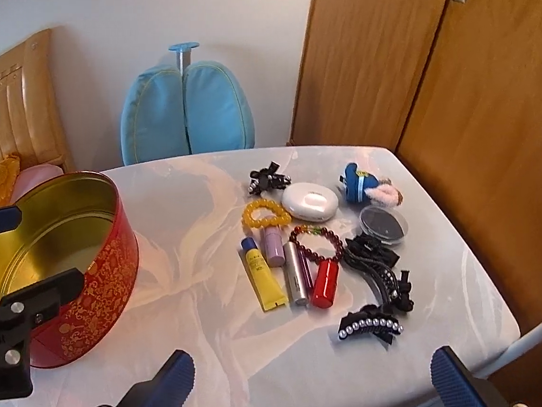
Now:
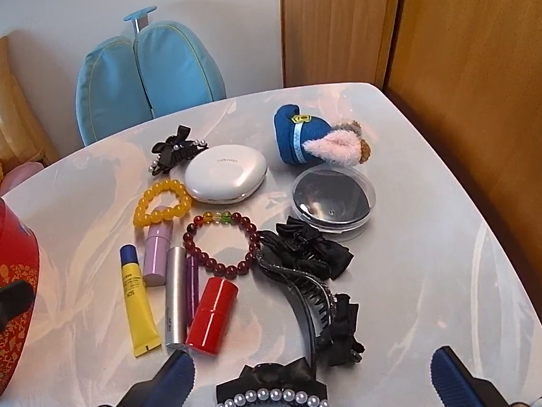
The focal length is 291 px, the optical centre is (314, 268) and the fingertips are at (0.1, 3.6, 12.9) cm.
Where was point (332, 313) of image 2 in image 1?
[399, 281]
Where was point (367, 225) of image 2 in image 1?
[401, 243]
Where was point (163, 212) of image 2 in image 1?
[271, 220]
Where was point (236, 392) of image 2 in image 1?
[353, 321]
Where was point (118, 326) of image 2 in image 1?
[243, 291]
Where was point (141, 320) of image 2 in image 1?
[270, 286]
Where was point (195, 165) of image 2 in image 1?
[292, 192]
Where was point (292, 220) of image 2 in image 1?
[364, 236]
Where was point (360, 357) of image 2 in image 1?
[411, 308]
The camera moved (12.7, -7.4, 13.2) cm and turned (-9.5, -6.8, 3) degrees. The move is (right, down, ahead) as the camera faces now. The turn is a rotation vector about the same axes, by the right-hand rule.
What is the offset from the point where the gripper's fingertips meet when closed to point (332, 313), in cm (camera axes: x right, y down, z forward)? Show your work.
Same point in image 1: (399, 281)
Lens distortion: small
With the camera's turn undone = (399, 281) rotated by (9.5, 6.8, -3) degrees = (438, 226)
Shift in x = 438 − 332 = 106 px
Pixels from centre = 438 − 314 = 124 px
Depth = (focal length × move right − pixels from centre × move ahead) ÷ shift = (291 × 12.7 − 124 × 13.2) ÷ 106 = (3695.7 − 1636.8) ÷ 106 = 2058.9 ÷ 106 = 19.4 cm
Right of the camera = (x − centre x) × depth ÷ focal length = (332 − 314) × 19.4 ÷ 291 = 1.2 cm
Down from the camera = (y − centre y) × depth ÷ focal length = (313 − 268) × 19.4 ÷ 291 = 3.0 cm
Offset = (right, down, depth) − fingertips = (1.2, 3.0, 19.4) − (0.1, 3.6, 12.9) = (1.1, -0.6, 6.5) cm
Is that point where the fingertips would close? no
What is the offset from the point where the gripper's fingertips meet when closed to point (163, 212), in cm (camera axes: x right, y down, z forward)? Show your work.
Same point in image 1: (271, 220)
Lens distortion: too large to triangulate
Estimated depth ≈ 23.1 cm
Right of the camera ≈ -13.5 cm
Down from the camera ≈ -5.0 cm
Offset = (right, down, depth) − fingertips = (-13.5, -5.0, 23.1) − (0.1, 3.6, 12.9) = (-13.6, -8.6, 10.2) cm
Is that point where the fingertips would close? no
